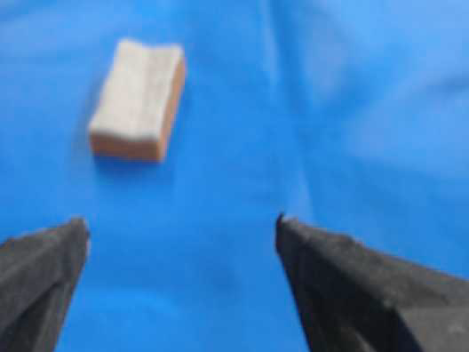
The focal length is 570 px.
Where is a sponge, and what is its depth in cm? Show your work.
Pixel: (138, 86)
Endpoints: (100, 91), (178, 110)
Size in the image = sqrt((178 - 100)^2 + (110 - 91)^2) = 80 px
Physical size ≈ 6.5 cm
Distance = focal length * physical size / size in the image = 570 * 6.5 / 80 = 46.3 cm
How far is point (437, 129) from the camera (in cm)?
45.1
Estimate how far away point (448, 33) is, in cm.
53.5
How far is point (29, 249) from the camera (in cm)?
13.0
